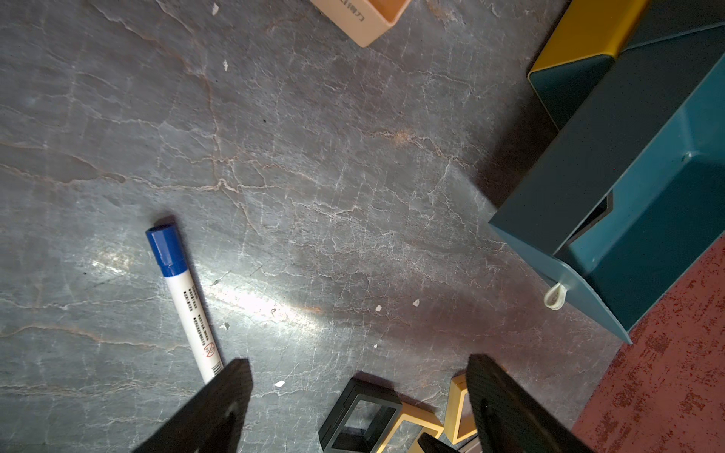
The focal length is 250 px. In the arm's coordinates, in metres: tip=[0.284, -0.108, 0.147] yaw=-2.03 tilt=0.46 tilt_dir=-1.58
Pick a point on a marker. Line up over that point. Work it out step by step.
Marker: pixel (164, 241)
Where the gripper would land: (293, 246)
Offset right in the image ≈ -0.084 m
Offset up in the image ≈ 0.021 m
Image right, in the arm's axes = (cos(yaw), sin(yaw)) = (cos(-2.03), sin(-2.03)) = (-0.443, -0.896)
Image up, in the arm's axes = (-sin(yaw), cos(yaw)) = (0.896, -0.443)
Move = offset right × image right + offset up × image up = -0.084 × (-0.443, -0.896) + 0.021 × (0.896, -0.443) = (0.056, 0.066) m
Target = tip + move = (0.284, -0.108) + (0.056, 0.066) = (0.340, -0.042) m
Distance to move = √(0.056² + 0.066²) = 0.087 m
Lined up already (within 0.02 m)? 0.087 ≥ 0.02, so no
